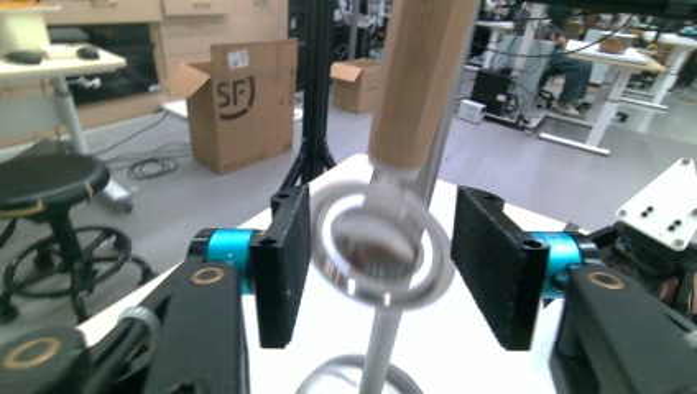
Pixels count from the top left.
Farther one, the spot at (592, 23) or the spot at (94, 299)? Use a full sentence.
Of the spot at (592, 23) and the spot at (94, 299), the one farther from the camera is the spot at (592, 23).

Depth estimate for the spot at (301, 317), please. Use a full sentence.
From where the picture was taken, the spot at (301, 317) is about 0.40 meters away.

Would you say the spot at (661, 263) sits under 0.63 meters away from the camera?
yes

With the spot at (641, 145) as zero, what's the depth of the spot at (661, 86)? Use a full sentence.
Along the optical axis, the spot at (661, 86) is offset behind the spot at (641, 145) by 1.09 meters.

How far away does the spot at (612, 166) sit from the point where this was shot? Use a full sentence.
From the lens, the spot at (612, 166) is about 2.58 meters away.

